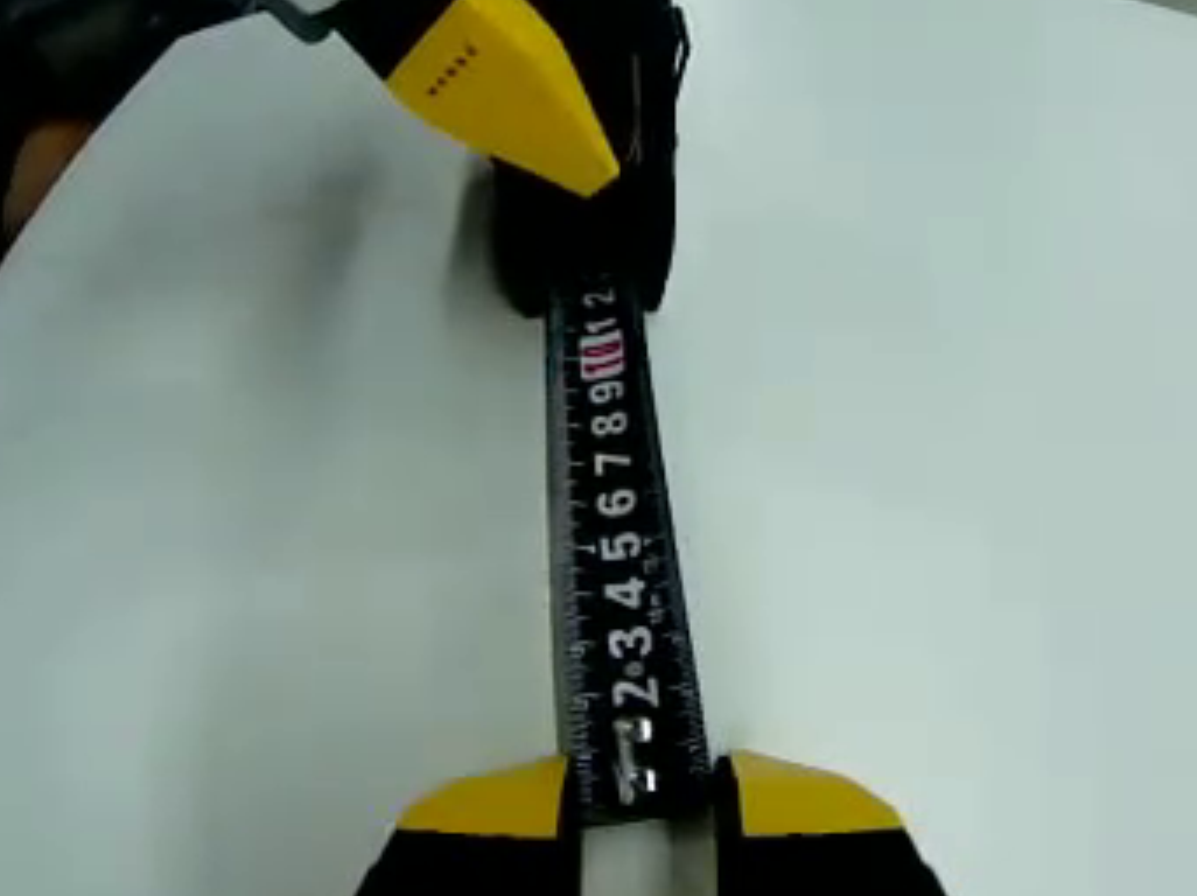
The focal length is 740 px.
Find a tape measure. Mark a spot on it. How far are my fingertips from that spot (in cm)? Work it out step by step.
Where the fingertips would meet: pixel (685, 745), depth ≈ 12.5 cm
Tape measure: pixel (635, 736), depth ≈ 11.3 cm
Forward = object depth − fingertip depth = 11.3 − 12.5 = -1.2 cm
Right of the fingertips ≈ -0.9 cm
Down from the fingertips ≈ -0.8 cm
Distance = √(forward² + right² + down²) = √((-1.2)² + (-0.9)² + (-0.8)²) = 1.7 cm
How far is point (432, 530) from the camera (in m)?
0.157
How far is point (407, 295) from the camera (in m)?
0.201
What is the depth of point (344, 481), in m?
0.164
